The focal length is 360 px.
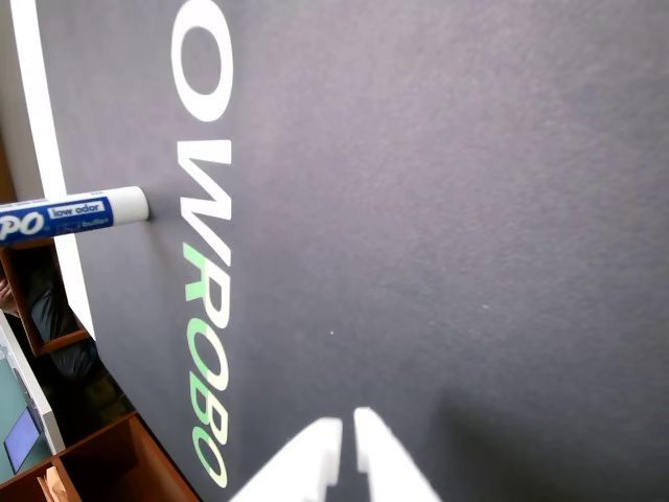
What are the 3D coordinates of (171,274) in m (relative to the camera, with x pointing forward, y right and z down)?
(0.190, -0.084, 0.010)

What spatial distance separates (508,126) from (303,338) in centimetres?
9.1

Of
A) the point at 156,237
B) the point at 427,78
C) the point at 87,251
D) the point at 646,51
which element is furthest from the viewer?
the point at 87,251

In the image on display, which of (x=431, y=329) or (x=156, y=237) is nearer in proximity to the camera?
(x=431, y=329)

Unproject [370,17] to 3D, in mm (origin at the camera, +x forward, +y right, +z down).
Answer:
(80, 8, -53)

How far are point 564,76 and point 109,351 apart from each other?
380mm

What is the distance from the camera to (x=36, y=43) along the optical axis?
0.803 feet

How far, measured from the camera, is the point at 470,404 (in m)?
0.089

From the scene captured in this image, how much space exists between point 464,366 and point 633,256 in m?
0.042

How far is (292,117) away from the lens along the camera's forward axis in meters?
0.104

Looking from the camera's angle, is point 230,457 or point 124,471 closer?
point 230,457

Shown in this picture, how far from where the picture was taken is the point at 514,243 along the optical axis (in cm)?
7.3

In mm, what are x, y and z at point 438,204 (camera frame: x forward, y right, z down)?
(81, 24, -12)

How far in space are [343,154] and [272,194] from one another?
33 millimetres

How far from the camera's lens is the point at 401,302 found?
0.311 ft

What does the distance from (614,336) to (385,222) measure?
0.051m

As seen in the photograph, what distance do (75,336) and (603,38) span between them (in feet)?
6.335

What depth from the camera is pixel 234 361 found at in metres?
0.168

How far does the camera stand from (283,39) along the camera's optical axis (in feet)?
0.321

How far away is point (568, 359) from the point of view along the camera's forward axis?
7.1cm

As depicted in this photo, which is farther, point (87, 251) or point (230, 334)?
point (87, 251)

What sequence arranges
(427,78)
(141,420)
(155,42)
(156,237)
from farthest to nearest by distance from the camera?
(141,420) → (156,237) → (155,42) → (427,78)

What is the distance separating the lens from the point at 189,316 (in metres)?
0.190
